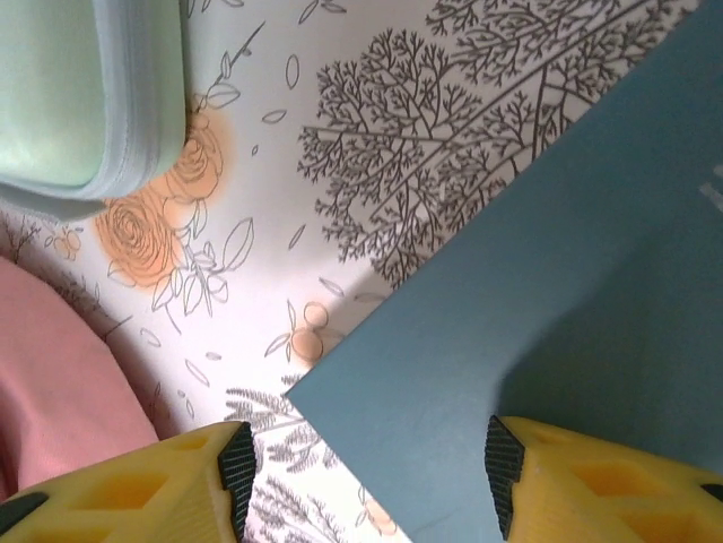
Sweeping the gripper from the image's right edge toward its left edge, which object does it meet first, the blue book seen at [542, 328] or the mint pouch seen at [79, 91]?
The blue book.
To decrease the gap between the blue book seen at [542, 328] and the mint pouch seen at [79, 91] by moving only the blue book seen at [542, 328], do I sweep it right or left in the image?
Left.
